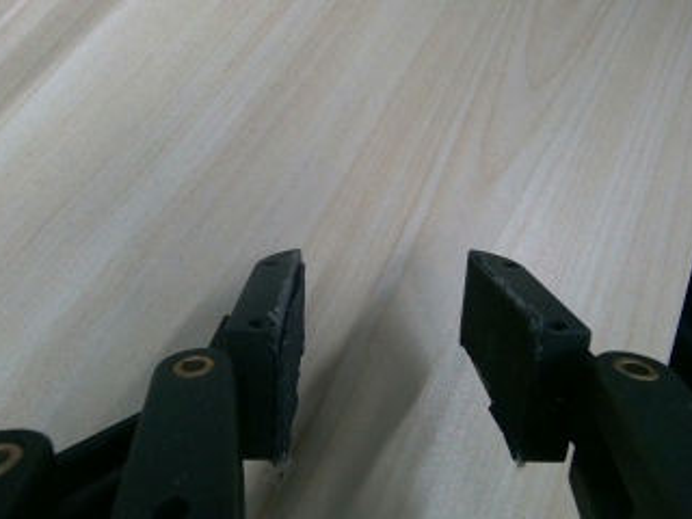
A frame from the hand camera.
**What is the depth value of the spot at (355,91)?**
0.143 m

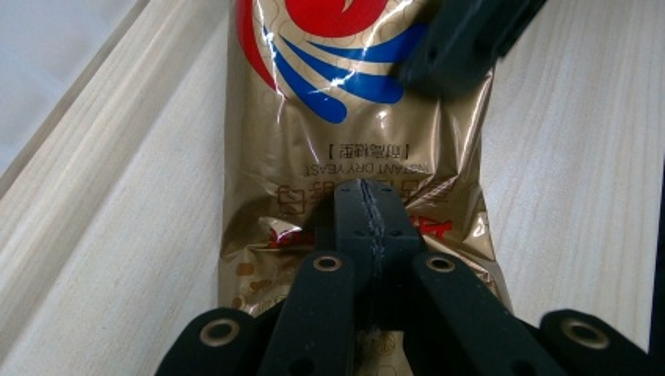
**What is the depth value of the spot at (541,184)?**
0.128 m

